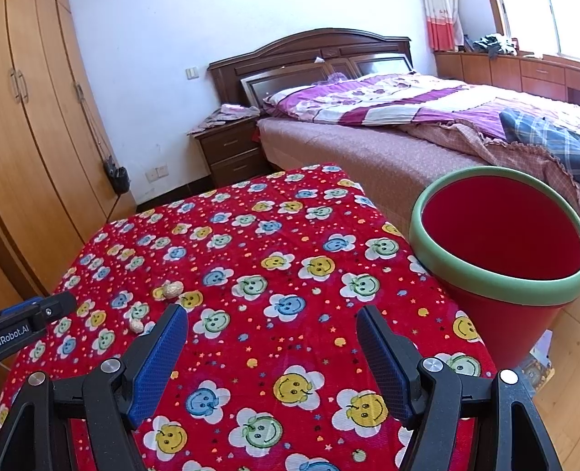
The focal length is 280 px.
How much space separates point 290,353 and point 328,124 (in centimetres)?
132.3

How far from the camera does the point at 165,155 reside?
1972mm

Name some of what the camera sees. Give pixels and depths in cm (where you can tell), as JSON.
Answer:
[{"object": "wardrobe", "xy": [21, 113]}, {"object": "red bin", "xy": [505, 282], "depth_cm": 17.8}]

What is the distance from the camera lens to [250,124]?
71.62 inches

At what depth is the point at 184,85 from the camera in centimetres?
180.8

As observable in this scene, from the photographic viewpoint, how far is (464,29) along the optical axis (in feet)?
7.16

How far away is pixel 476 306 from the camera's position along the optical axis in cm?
20.5

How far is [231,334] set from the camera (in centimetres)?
24.4

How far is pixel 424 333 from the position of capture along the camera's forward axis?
0.635 feet

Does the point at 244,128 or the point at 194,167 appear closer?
the point at 244,128

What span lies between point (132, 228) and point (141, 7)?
2060 millimetres

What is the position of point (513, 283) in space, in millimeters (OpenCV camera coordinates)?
(182, 39, 174)

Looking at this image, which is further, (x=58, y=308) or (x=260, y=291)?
(x=260, y=291)

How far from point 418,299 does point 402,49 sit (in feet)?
10.19

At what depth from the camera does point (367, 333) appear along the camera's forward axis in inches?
3.91

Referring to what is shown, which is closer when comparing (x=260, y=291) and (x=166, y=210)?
(x=260, y=291)

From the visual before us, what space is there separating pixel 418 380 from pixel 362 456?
0.12 m

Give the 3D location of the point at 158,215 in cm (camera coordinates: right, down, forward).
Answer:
(-27.3, -4.2, 54.1)
